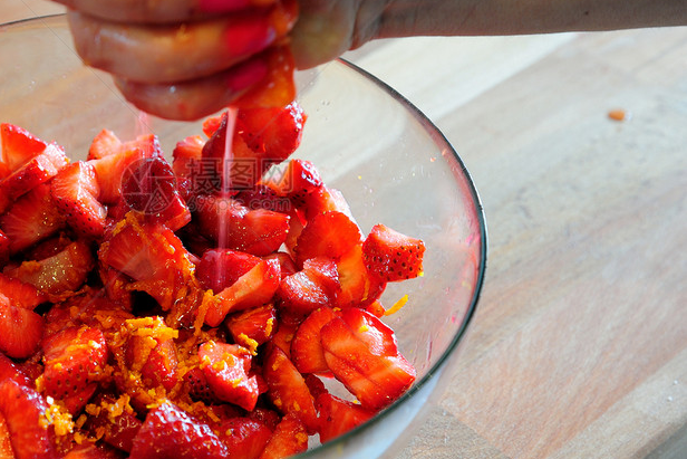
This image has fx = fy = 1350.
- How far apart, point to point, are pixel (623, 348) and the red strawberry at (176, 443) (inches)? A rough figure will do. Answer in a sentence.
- They're about 8 inches apart.
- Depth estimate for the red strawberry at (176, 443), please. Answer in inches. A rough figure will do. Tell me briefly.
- Close to 18 inches.
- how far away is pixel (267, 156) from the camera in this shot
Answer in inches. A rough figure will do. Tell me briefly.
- Somewhere near 22 inches.
